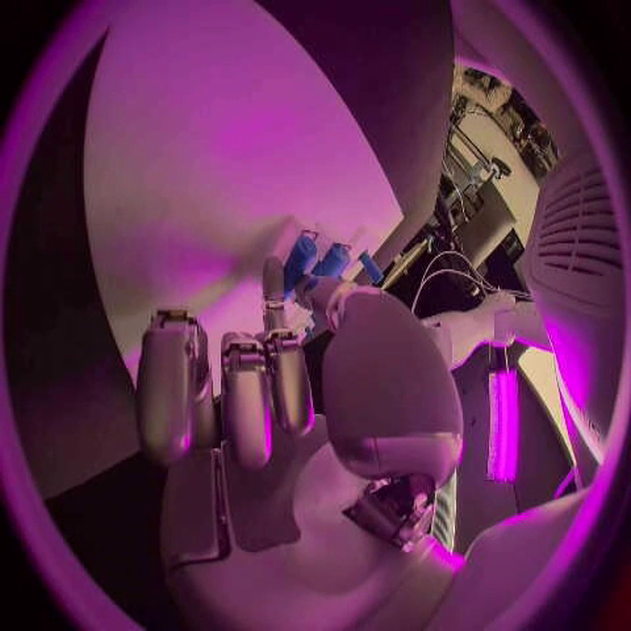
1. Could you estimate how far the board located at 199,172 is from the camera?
~0.055 meters
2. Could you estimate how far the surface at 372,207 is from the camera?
~0.186 meters
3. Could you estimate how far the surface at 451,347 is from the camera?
~0.316 meters
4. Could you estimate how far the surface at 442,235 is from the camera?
~0.608 meters
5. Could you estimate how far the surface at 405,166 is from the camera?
~0.163 meters
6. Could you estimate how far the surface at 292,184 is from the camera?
~0.095 meters
